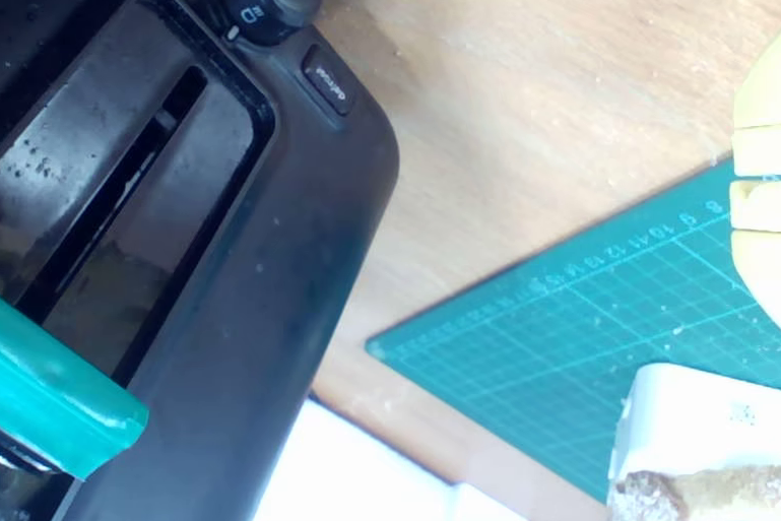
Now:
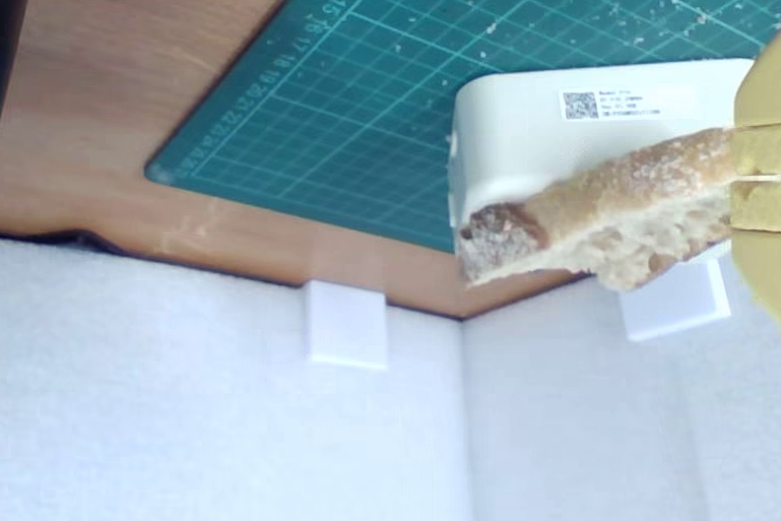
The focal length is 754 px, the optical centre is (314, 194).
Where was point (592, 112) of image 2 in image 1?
[749, 421]
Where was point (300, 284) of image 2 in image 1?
[453, 482]
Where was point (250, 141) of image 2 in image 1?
[456, 349]
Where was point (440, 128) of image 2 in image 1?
[617, 390]
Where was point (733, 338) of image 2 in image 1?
out of view
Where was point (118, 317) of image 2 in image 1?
[298, 453]
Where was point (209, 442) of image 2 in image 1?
out of view
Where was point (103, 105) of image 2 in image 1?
[357, 289]
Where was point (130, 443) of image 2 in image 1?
out of view
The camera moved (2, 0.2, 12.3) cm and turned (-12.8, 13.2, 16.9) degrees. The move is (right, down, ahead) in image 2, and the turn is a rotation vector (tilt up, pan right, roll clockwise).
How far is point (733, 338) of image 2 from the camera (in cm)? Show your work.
In image 1: out of view, so can't triangulate
Estimated depth ≈ 48.0 cm
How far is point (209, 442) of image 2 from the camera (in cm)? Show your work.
In image 1: out of view, so can't triangulate
Estimated depth ≈ 54.5 cm
